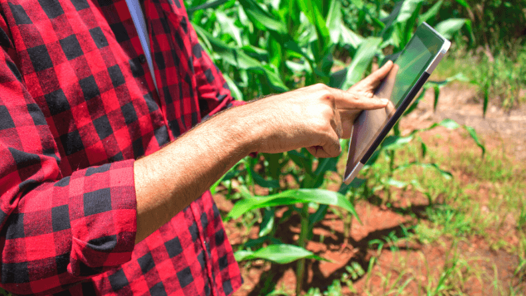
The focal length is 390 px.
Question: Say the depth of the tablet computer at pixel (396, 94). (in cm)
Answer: 51.6 cm

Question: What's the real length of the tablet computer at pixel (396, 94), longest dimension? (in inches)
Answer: 9.1 in

